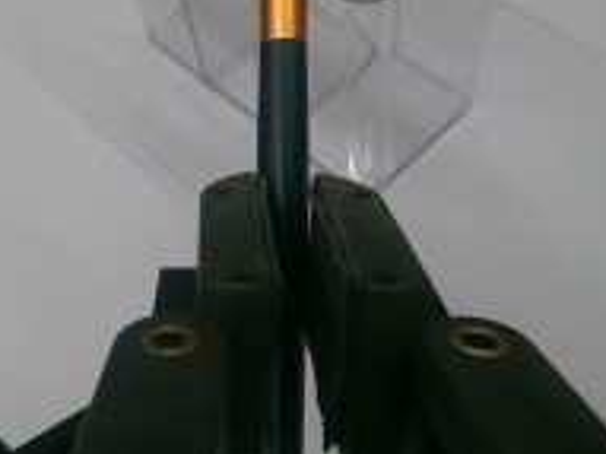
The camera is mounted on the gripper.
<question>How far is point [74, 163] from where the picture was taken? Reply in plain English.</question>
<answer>Point [74, 163] sits 10.2 inches from the camera.</answer>
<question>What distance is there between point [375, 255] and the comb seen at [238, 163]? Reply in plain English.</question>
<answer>There isn't a comb in this view.</answer>
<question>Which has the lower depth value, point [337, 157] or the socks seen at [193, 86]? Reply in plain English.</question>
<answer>I can't spot any socks.</answer>
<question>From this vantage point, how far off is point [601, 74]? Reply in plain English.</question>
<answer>In this image, the depth of point [601, 74] is roughly 10.2 inches.</answer>
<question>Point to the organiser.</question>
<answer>[385, 14]</answer>
